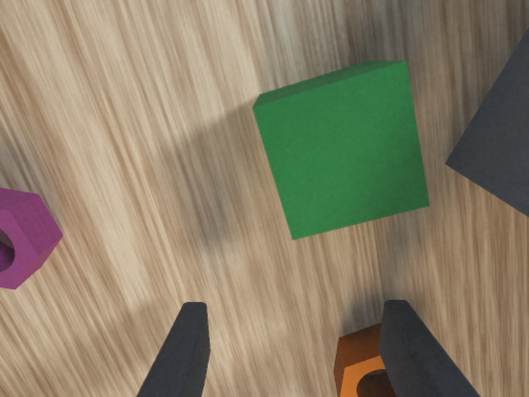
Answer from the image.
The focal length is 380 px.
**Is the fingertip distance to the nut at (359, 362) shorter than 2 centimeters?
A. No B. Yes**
A.

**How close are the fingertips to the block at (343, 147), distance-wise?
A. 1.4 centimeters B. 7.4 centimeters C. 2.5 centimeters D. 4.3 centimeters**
B.

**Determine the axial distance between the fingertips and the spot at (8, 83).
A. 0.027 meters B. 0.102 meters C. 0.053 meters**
A.

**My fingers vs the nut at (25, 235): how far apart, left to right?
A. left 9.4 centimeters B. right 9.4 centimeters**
A.

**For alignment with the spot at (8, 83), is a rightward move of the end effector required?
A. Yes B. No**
B.

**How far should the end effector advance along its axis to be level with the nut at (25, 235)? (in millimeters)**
8 millimeters

